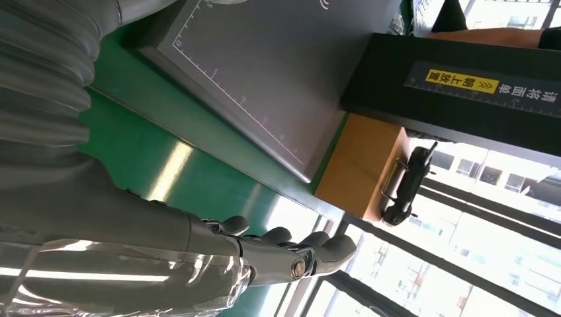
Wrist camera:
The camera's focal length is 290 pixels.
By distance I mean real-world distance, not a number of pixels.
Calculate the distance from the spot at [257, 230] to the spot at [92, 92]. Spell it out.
Three hundred thirty-five millimetres.

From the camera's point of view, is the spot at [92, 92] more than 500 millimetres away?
No.

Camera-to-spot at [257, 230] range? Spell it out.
Four hundred ninety millimetres.

